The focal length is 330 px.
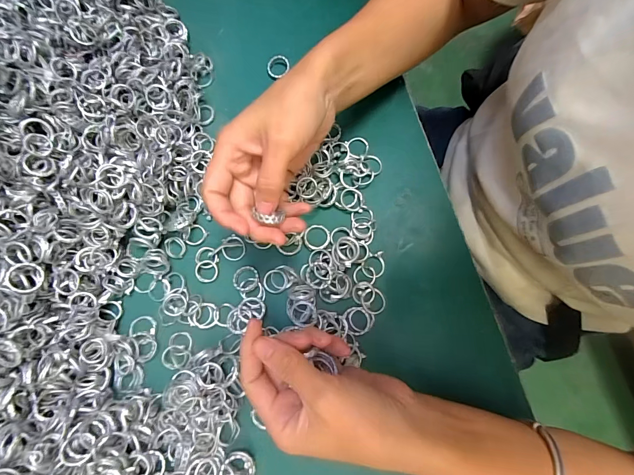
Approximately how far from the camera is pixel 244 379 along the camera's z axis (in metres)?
0.204

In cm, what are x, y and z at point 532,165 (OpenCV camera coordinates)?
(15.2, -5.1, 23.0)

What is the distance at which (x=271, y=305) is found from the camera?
0.957ft

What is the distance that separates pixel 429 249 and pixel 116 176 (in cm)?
28.6

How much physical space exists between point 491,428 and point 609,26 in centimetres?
24.3

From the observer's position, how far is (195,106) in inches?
12.85

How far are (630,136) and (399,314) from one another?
19.0cm

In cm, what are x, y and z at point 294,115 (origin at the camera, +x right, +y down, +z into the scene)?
(-1.4, -7.7, 20.6)

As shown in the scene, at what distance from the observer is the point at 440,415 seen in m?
0.199

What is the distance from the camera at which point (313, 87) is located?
21.6cm

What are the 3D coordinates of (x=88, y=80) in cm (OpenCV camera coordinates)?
(-21.7, -15.0, 31.1)

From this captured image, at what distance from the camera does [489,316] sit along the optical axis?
0.927 feet

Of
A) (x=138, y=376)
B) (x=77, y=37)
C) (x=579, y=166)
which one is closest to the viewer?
(x=579, y=166)

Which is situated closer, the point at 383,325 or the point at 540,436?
the point at 540,436

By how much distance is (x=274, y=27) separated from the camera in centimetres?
37.2

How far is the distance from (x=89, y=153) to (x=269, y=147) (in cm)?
19.5

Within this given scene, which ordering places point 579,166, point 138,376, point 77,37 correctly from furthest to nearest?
point 77,37, point 138,376, point 579,166

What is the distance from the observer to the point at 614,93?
0.180 m

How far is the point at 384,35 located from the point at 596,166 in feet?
0.593

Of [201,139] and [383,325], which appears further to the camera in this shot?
[201,139]

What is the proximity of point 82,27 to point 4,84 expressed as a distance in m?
0.087

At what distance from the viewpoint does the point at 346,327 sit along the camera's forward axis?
277 millimetres

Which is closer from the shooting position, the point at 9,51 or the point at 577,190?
the point at 577,190
